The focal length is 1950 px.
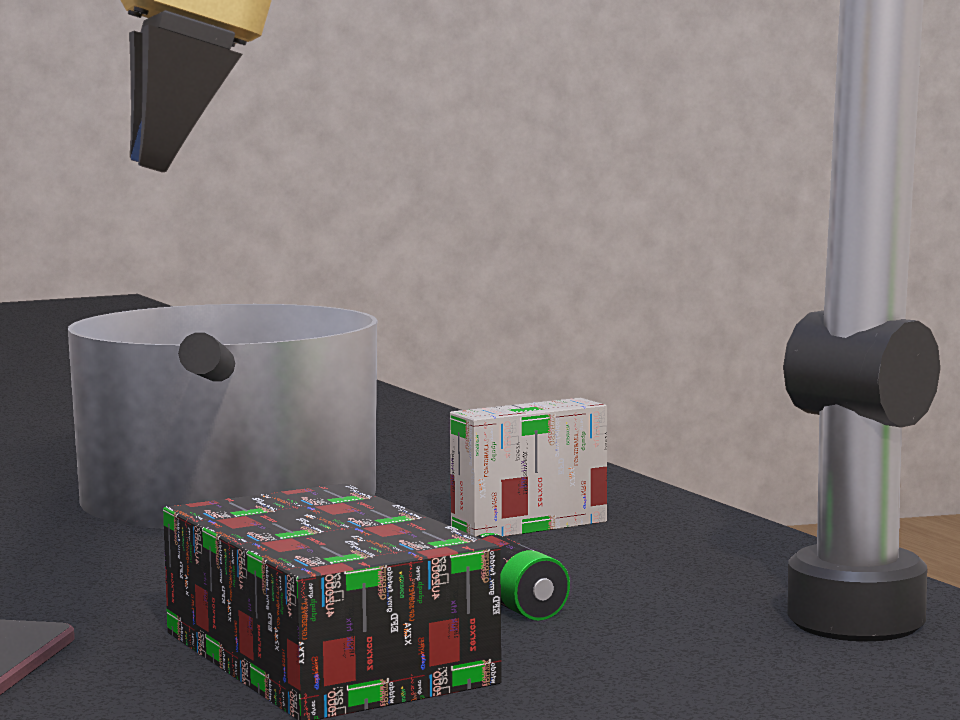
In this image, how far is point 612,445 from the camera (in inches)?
180.90

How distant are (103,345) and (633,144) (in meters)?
3.39

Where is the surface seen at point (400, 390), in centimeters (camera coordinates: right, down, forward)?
(-6.9, 2.6, 169.0)

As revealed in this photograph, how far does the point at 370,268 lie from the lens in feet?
14.43

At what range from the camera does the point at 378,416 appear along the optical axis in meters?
1.57

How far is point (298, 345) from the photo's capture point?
1192 mm

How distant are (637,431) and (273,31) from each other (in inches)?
49.48

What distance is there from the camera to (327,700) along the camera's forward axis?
851mm

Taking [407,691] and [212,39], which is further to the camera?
[407,691]

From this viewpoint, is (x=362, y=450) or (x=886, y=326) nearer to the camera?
(x=886, y=326)

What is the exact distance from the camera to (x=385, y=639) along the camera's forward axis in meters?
0.86

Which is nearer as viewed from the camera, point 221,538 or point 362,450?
point 221,538

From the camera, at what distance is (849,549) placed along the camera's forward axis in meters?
0.96

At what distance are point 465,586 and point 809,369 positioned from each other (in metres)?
0.21

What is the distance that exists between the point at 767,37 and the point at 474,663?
3813mm

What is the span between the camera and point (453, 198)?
4419 millimetres

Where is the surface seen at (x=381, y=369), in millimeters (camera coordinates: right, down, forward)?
(-224, 22, 4439)

